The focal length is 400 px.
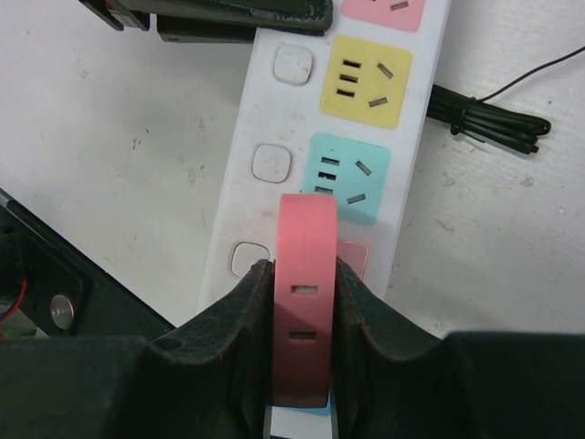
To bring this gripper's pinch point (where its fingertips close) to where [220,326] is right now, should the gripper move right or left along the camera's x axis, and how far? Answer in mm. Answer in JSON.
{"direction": "left", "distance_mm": 19}

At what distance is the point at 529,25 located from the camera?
0.610 ft

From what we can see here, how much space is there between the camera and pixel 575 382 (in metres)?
0.030

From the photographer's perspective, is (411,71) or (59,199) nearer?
(411,71)

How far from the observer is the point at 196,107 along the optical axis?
11.07 inches

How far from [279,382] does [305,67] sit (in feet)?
0.409

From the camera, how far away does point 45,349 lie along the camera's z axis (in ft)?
0.109

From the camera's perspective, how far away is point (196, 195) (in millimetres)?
285

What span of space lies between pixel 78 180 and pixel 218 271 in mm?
233

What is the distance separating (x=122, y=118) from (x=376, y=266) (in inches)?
9.66

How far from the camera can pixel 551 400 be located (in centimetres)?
2.9

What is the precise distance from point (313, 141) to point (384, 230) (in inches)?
1.91

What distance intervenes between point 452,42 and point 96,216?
0.965 feet

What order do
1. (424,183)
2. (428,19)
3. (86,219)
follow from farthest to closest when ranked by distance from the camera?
(86,219), (424,183), (428,19)

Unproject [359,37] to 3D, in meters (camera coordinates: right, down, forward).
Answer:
(0.028, -0.076, 0.164)

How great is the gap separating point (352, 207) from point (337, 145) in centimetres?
2.7

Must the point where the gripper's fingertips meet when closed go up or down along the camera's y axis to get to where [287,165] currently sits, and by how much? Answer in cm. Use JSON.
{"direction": "up", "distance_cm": 4.1}

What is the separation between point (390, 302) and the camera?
225 millimetres

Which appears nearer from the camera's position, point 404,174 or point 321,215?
point 321,215

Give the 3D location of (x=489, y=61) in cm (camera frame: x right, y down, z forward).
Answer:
(10.0, -8.0, 19.5)

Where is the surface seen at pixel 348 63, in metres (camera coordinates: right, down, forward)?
(0.024, -0.066, 0.166)

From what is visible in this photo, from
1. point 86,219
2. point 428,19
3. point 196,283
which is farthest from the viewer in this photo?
point 86,219

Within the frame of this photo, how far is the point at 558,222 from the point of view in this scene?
0.606 feet

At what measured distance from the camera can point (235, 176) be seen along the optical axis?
0.574 ft

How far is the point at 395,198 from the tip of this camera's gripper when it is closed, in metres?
0.050

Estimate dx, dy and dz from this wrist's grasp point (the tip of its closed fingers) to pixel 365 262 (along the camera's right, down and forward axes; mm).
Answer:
(27, 0, 16)

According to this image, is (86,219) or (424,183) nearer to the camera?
(424,183)
